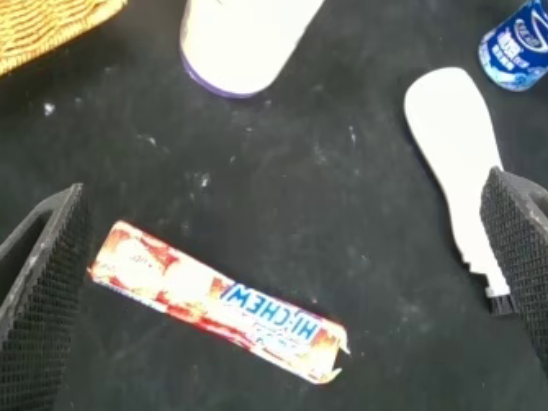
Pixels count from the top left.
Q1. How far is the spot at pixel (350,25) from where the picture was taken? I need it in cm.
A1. ~35.8 cm

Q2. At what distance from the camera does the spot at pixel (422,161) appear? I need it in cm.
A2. ~33.9 cm

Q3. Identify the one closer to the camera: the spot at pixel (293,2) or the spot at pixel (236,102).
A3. the spot at pixel (293,2)

